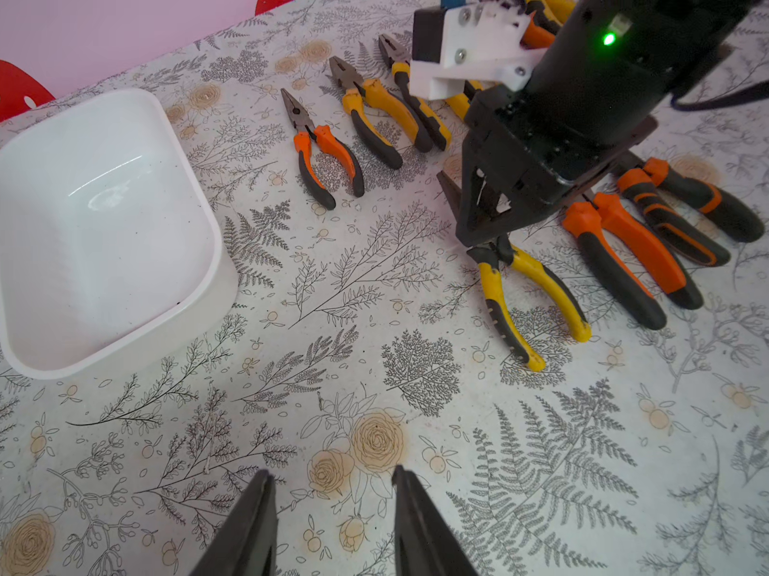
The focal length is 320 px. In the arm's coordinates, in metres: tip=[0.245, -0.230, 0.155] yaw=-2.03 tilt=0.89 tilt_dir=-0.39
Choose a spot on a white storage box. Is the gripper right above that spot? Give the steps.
White storage box: at (5, 280)
Where the gripper would land: (361, 465)
Offset right in the image ≈ -0.254 m
Offset up in the image ≈ 0.117 m
Image right, in the arm's axes = (cos(yaw), sin(yaw)) = (cos(-2.03), sin(-2.03)) = (-0.443, -0.896)
Image up, in the arm's axes = (-sin(yaw), cos(yaw)) = (0.896, -0.443)
Move = offset right × image right + offset up × image up = -0.254 × (-0.443, -0.896) + 0.117 × (0.896, -0.443) = (0.217, 0.176) m
Target = tip + move = (0.245, -0.230) + (0.217, 0.176) = (0.462, -0.054) m
Length of the move = √(0.217² + 0.176²) = 0.279 m
Lined up (within 0.02 m)? 0.279 ≥ 0.02, so no
